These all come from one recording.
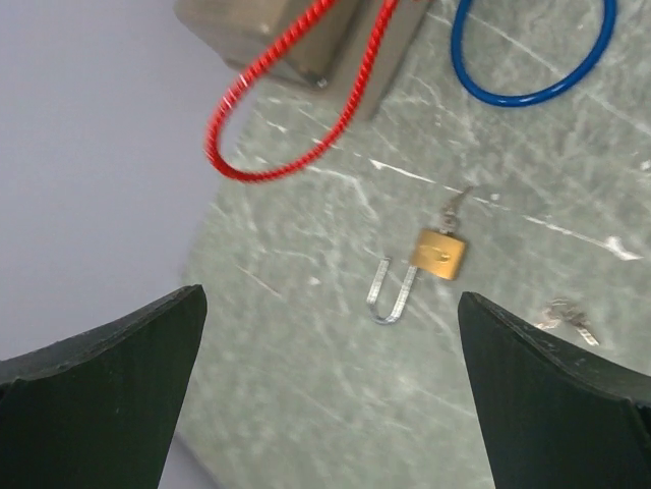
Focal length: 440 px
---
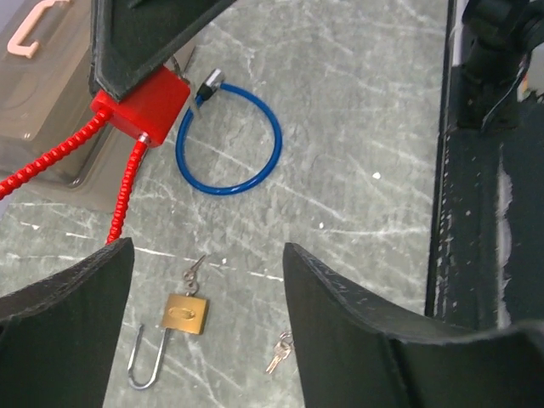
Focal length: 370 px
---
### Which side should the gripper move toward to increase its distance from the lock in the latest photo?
right

